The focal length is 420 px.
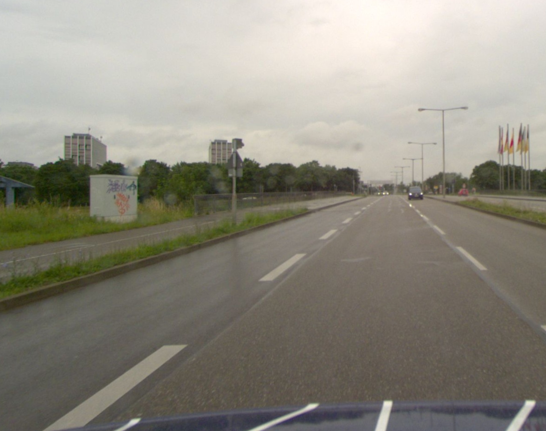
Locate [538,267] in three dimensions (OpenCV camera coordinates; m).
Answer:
(5.16, 1.05, 7.24)

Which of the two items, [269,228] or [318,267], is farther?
[269,228]

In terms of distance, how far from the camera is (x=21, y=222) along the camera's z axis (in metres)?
16.9

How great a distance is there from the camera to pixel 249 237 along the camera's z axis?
16.5 metres

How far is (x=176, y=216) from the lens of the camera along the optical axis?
2289 centimetres

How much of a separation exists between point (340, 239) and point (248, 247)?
2.96 meters

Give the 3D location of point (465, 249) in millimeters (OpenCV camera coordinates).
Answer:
(4902, 908, 9911)

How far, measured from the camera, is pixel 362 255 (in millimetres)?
10203

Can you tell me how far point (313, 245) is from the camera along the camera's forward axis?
502 inches

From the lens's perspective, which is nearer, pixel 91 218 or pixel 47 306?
pixel 47 306

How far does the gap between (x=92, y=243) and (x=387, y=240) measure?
8.87 metres

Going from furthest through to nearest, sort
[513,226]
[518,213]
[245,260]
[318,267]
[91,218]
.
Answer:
[91,218], [518,213], [513,226], [245,260], [318,267]

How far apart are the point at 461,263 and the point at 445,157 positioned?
39.9 metres

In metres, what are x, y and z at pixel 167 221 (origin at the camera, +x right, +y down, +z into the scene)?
(-4.27, 0.21, 20.85)

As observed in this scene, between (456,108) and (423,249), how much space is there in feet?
128

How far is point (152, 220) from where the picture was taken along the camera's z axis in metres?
20.3

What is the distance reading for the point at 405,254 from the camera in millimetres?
9712

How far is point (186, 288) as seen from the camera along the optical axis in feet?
27.4

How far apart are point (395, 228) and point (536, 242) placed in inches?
247

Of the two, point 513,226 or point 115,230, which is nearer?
point 513,226

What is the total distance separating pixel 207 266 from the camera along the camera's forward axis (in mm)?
10634

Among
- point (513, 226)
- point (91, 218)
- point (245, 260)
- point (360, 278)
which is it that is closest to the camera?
point (360, 278)

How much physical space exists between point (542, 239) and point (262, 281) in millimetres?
8001
